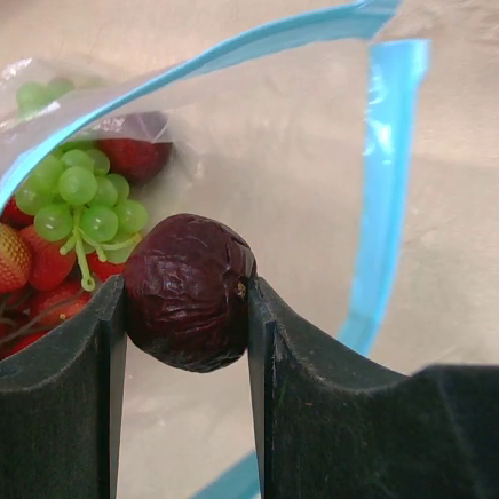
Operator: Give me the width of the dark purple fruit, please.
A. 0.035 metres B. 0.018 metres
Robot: A
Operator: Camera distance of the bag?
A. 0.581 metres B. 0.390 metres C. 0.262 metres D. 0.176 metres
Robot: C
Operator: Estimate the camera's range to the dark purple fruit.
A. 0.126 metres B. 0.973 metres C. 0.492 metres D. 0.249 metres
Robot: A
